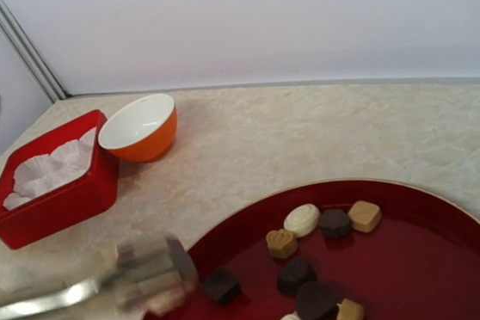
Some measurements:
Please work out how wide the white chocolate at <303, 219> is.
3.3 centimeters
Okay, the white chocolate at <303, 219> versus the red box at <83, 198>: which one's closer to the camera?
the white chocolate
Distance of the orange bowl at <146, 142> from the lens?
55.0 centimeters
